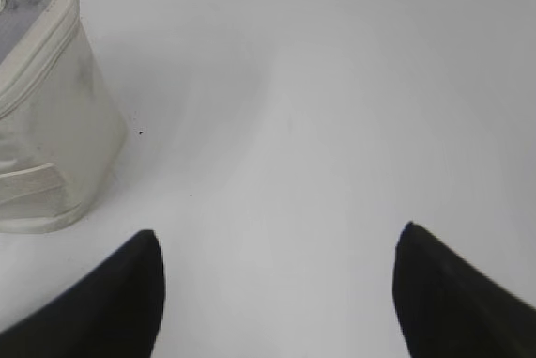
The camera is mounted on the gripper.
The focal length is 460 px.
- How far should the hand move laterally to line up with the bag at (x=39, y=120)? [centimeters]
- 15.0 centimeters to the left
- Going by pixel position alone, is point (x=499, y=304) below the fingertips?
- yes
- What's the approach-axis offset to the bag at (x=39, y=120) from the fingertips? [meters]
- ~0.187 meters
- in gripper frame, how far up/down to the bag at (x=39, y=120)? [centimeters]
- 2.1 centimeters down
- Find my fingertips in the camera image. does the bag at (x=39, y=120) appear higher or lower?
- higher
